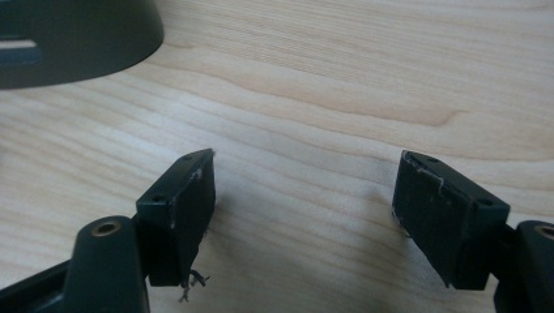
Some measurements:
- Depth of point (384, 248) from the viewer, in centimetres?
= 10.1
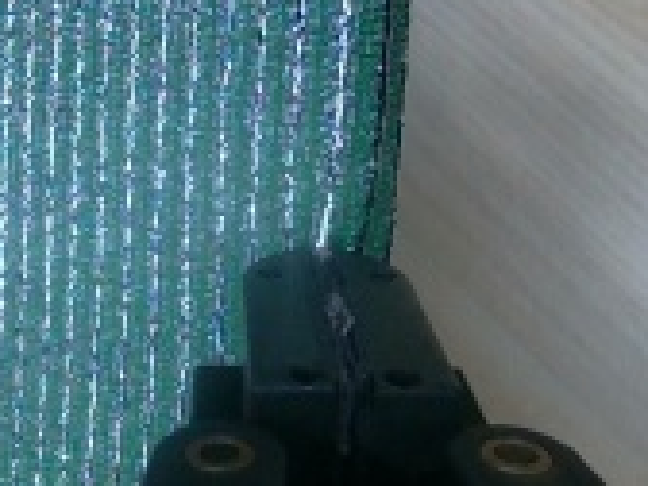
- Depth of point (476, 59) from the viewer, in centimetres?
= 23.3
